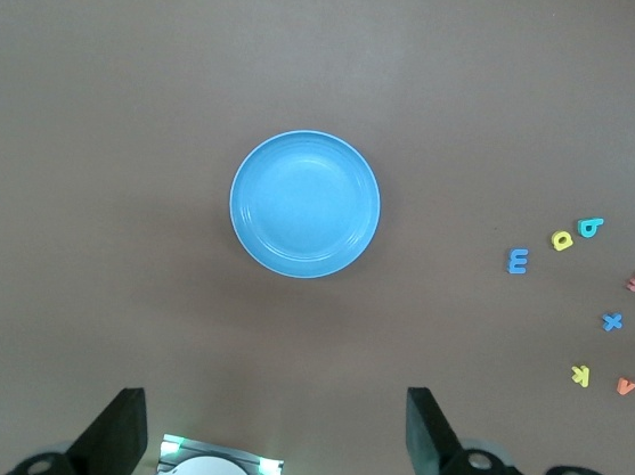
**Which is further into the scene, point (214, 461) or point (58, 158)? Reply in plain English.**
The farther one is point (214, 461).

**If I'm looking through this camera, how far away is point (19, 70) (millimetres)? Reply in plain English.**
It's roughly 550 millimetres from the lens.

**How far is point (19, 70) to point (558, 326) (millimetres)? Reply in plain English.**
About 826 millimetres.

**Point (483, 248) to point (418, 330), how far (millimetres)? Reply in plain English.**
About 152 millimetres.

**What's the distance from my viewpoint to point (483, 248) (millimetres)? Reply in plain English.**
Approximately 629 millimetres.

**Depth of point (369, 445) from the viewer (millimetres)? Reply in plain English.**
708 millimetres.

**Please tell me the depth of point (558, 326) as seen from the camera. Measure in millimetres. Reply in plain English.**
The depth is 663 millimetres.

